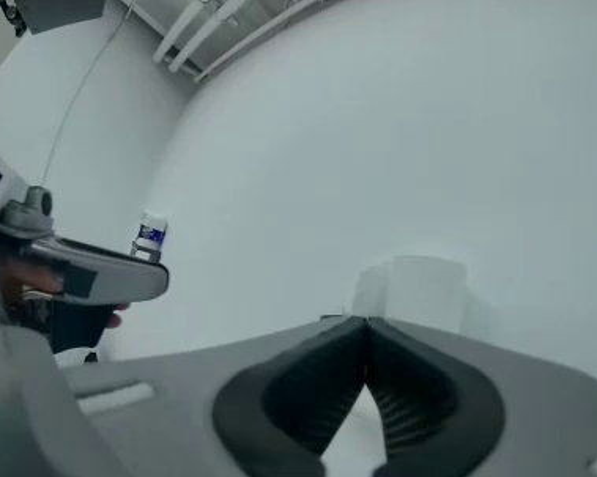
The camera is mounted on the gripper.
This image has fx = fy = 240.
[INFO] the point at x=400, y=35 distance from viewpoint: 0.53m
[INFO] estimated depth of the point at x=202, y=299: 0.70m
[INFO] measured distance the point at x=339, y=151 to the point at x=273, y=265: 0.30m
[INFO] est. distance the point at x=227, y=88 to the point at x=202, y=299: 1.41m
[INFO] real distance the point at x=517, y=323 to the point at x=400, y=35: 0.82m
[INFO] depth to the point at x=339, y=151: 0.52m
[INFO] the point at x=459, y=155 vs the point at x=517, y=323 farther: the point at x=459, y=155
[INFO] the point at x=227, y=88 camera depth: 1.46m
